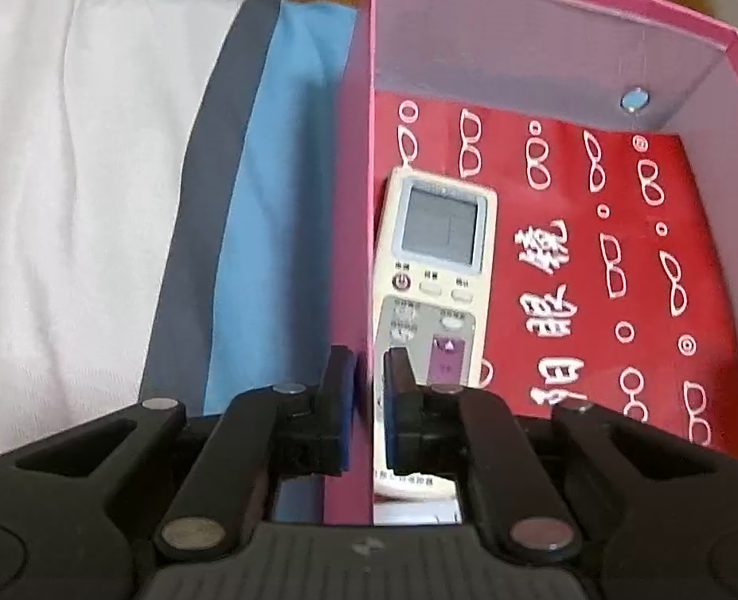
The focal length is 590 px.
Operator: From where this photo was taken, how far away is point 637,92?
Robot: 30.3cm.
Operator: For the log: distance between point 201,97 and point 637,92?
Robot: 24.8cm
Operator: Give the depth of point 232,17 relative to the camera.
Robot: That's 34.5cm.
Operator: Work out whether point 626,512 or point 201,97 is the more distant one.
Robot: Point 201,97, by depth.
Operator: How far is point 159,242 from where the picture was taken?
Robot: It's roughly 27.2cm from the lens.
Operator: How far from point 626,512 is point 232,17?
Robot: Best guess: 36.6cm.
